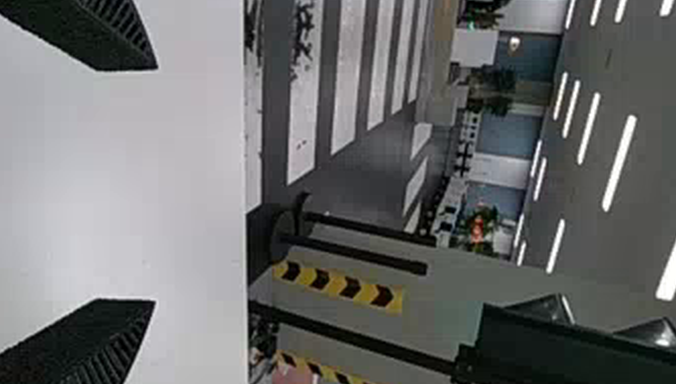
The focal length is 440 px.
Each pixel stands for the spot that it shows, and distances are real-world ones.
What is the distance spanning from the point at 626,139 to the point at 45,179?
6.501m

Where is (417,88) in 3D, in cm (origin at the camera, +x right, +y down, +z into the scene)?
(110.4, -146.1, 624.8)

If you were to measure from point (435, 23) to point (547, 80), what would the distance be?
8757 mm

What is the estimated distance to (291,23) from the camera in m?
2.313

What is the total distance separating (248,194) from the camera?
221.7 cm

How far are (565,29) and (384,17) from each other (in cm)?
1154.2

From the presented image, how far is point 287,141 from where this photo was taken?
2540mm

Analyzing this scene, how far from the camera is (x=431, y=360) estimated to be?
5.288 ft

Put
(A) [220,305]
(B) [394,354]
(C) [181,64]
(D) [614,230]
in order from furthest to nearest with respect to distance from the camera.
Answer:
(D) [614,230] > (B) [394,354] > (A) [220,305] > (C) [181,64]

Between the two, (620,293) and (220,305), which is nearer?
(220,305)

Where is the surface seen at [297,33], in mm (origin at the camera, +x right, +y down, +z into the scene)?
(-224, -868, 2386)

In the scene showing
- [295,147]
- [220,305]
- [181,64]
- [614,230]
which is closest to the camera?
[181,64]

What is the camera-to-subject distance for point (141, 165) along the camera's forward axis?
44.4 cm

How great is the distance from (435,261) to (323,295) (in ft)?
2.657

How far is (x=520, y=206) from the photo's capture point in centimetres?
1458.6

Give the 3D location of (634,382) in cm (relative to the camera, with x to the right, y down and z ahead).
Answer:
(95.8, 62.0, 148.2)

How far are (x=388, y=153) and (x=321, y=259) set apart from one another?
2658 mm

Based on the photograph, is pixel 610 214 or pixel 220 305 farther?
pixel 610 214

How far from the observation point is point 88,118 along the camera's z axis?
37.4 centimetres

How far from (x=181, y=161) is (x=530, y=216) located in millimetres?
12846

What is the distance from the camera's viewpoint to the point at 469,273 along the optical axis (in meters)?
2.852

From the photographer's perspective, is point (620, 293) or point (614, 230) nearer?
point (620, 293)

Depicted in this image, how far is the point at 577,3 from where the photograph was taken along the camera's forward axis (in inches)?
469.53
